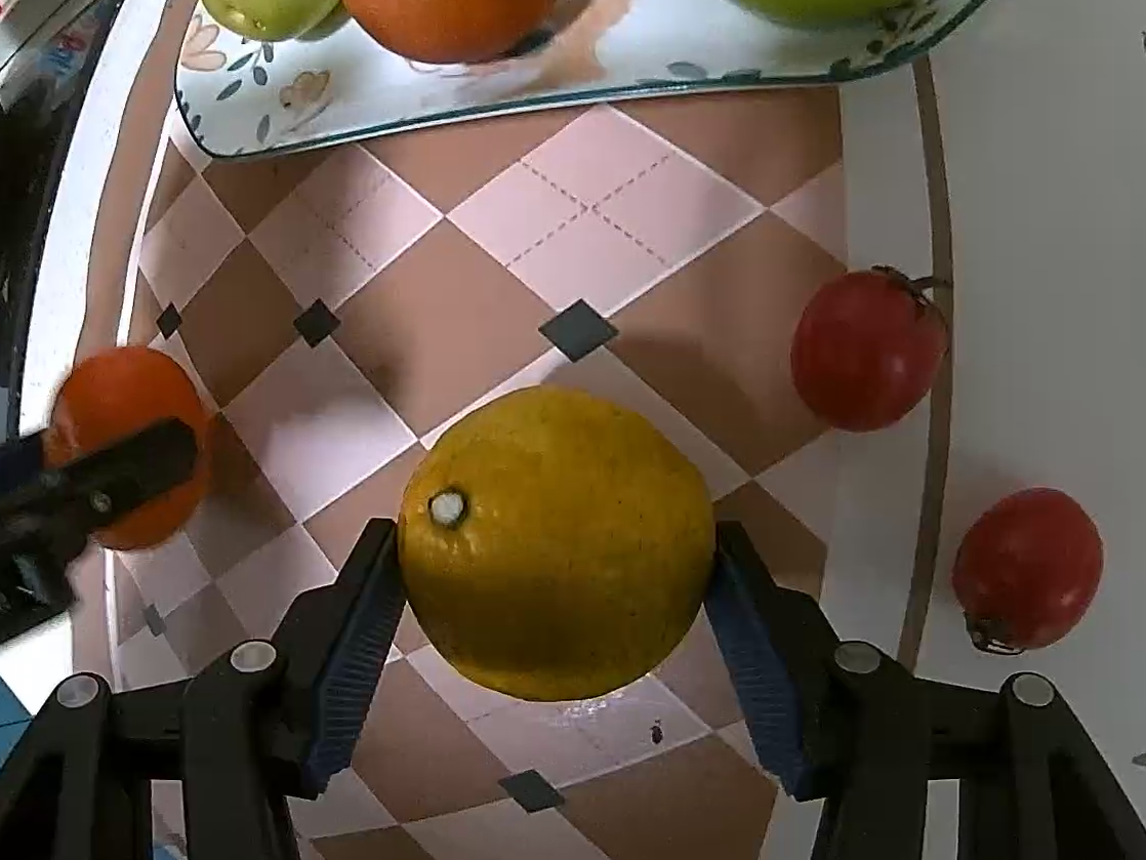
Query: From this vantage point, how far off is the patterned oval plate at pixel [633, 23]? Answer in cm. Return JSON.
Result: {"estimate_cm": 14.0}
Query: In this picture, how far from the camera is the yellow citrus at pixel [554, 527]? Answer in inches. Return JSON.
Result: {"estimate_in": 3.4}
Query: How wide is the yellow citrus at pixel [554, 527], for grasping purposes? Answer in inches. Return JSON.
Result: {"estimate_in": 2.0}
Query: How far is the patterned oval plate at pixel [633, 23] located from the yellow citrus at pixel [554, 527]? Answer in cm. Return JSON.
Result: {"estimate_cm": 12.2}
